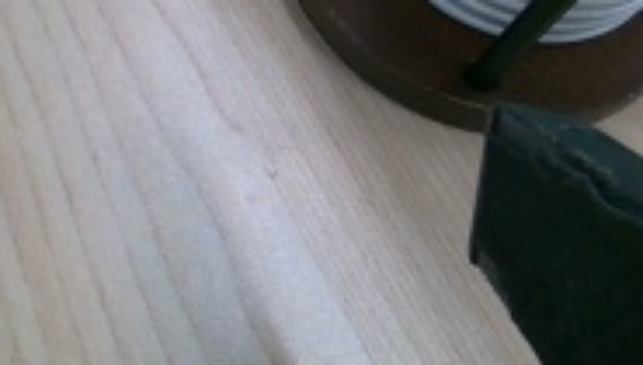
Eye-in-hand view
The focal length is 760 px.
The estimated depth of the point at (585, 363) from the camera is 0.088 m.
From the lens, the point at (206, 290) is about 0.165 m away.
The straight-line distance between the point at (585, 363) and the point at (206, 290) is 0.093 m.
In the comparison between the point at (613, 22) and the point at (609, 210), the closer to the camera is the point at (609, 210).
